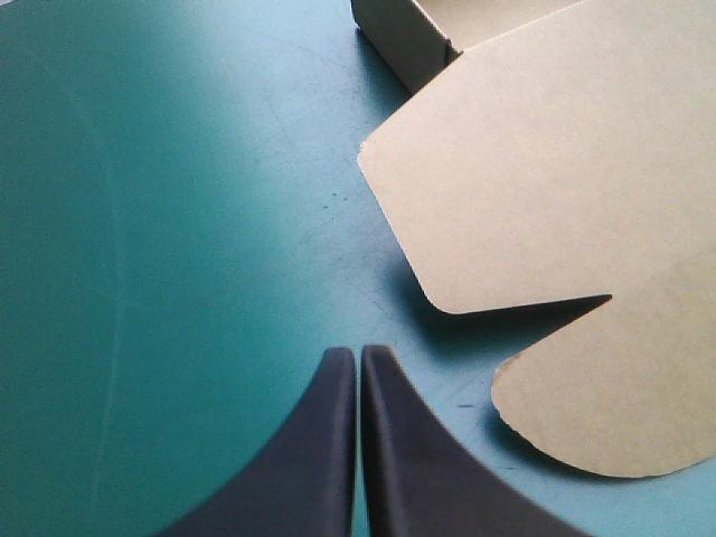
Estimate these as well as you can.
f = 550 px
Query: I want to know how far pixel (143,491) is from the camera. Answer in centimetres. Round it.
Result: roughly 34 cm
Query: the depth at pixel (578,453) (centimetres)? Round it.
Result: roughly 31 cm
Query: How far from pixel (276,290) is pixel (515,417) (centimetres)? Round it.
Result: roughly 18 cm
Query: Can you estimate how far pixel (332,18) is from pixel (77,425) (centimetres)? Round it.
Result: roughly 43 cm
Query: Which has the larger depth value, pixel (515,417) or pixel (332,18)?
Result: pixel (332,18)
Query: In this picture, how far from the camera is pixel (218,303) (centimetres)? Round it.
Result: roughly 40 cm
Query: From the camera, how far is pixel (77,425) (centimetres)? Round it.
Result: roughly 37 cm
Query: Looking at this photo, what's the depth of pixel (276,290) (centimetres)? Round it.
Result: roughly 40 cm
